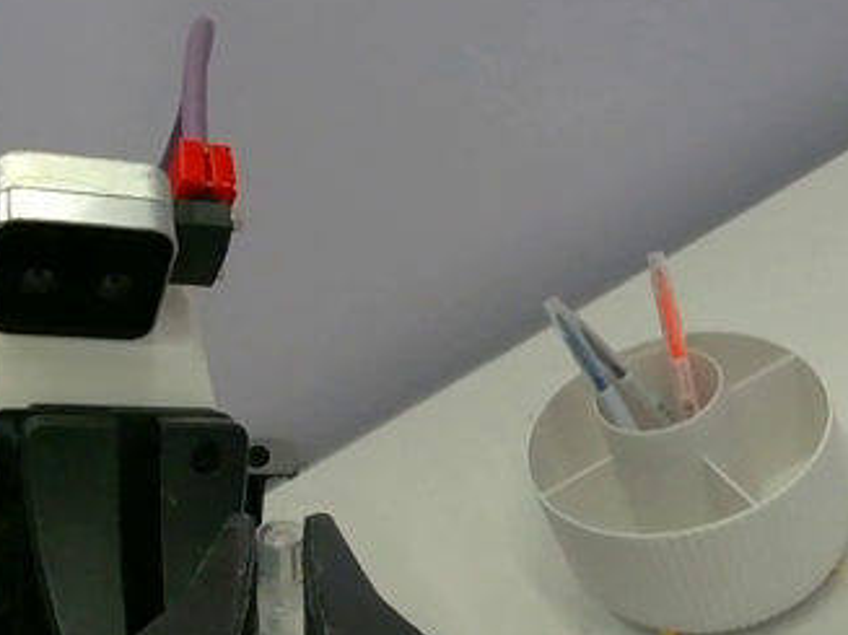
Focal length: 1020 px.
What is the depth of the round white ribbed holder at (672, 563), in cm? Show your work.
Physical size ≈ 13.4 cm
Edges: (561, 541), (837, 437)
Apparent size = √((837 − 561)² + (541 − 437)²) = 295 px
Distance = focal length × physical size ÷ apparent size = 1020 × 13.4 ÷ 295 = 46.3 cm
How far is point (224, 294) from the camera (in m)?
0.760
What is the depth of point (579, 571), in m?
0.524
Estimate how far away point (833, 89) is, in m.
0.816
